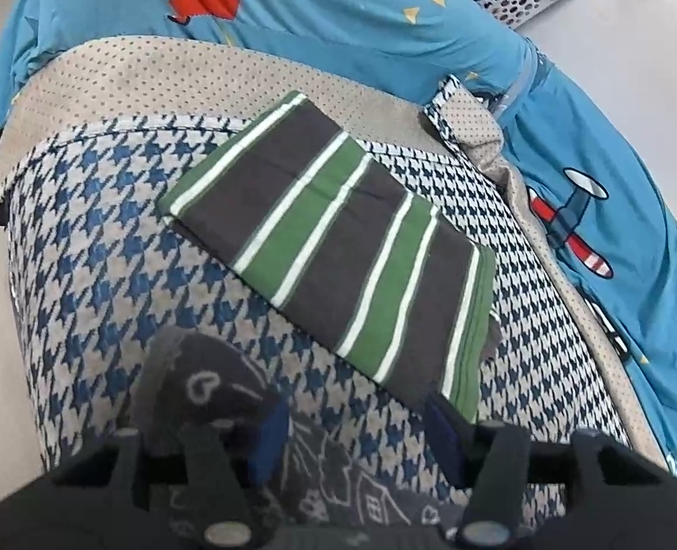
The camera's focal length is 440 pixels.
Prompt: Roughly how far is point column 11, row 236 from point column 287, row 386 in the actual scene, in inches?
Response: 9.5

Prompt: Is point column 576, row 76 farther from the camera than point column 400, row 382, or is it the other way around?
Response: point column 576, row 76

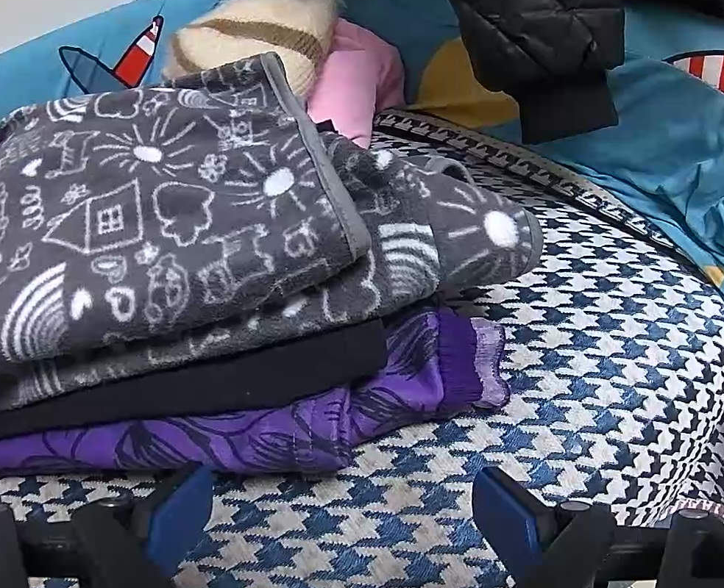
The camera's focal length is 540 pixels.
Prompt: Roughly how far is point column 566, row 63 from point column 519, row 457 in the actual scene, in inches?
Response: 9.0

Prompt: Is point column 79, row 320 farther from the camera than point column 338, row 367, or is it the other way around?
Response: point column 338, row 367

